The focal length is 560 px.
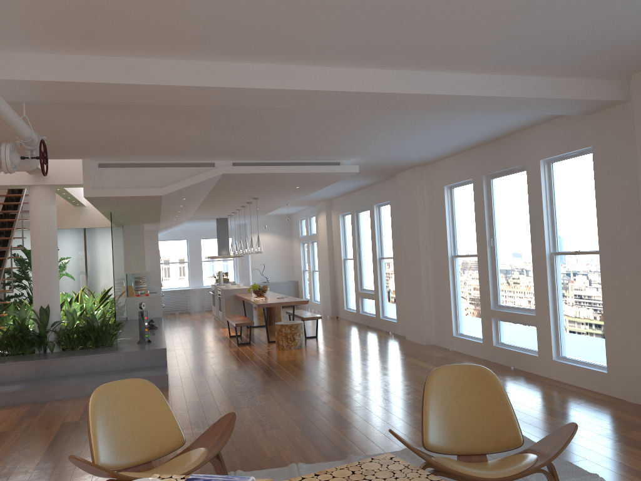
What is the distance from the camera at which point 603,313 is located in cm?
529

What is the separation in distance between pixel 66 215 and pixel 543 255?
9.33 meters

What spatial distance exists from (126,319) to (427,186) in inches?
255

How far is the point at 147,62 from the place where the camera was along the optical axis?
365 centimetres

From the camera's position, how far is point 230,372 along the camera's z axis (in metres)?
7.17

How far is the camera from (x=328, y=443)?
427cm

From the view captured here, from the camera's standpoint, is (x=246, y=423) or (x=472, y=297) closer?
(x=246, y=423)

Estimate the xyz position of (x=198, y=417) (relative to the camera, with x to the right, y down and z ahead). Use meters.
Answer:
(-1.14, 1.65, 5.17)

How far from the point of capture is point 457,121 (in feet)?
18.3

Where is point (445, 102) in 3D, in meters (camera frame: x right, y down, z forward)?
(1.01, -1.12, 4.49)

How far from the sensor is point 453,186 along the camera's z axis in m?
7.85

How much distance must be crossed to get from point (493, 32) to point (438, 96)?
82 centimetres

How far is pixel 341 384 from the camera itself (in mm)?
6154

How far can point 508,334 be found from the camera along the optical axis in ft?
22.1

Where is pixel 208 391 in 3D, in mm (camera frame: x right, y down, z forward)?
(-1249, 1680, 6170)

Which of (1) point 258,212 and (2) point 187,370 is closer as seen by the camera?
(2) point 187,370

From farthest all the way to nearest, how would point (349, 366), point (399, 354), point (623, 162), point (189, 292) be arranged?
1. point (189, 292)
2. point (399, 354)
3. point (349, 366)
4. point (623, 162)

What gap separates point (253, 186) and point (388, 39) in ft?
16.5

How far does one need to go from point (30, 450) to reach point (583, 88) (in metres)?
5.41

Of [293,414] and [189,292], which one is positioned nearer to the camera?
[293,414]

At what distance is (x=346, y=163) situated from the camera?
7.50 meters

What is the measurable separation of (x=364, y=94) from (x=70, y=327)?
5.61 metres

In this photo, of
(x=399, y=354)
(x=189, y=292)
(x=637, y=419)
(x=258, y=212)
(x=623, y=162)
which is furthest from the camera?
(x=189, y=292)
